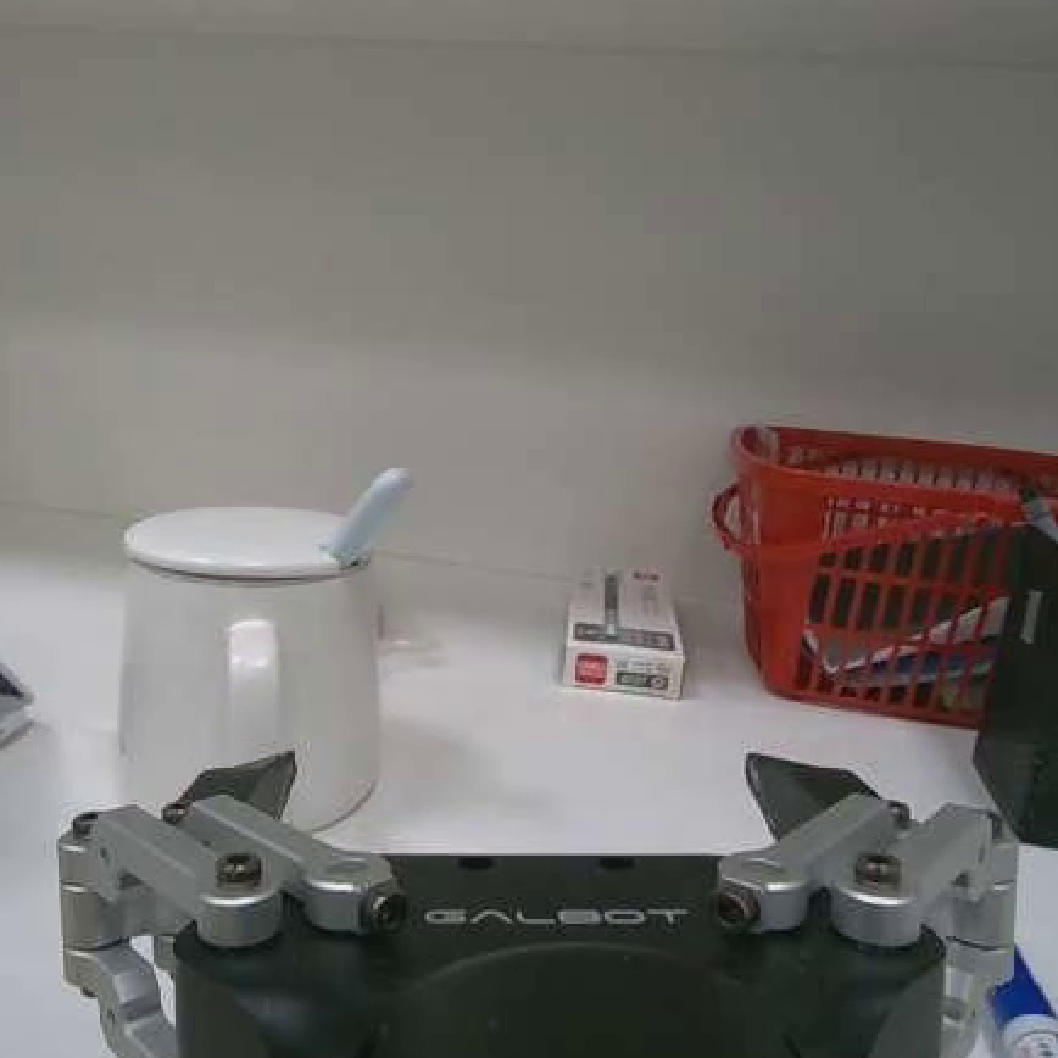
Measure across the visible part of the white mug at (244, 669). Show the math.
Real span ≈ 8.4 cm
Edges: (123, 669), (376, 669)
Apparent span = 376 − 123 = 253 px
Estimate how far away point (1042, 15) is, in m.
0.439
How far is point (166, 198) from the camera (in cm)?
63.8
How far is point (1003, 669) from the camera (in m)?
0.395
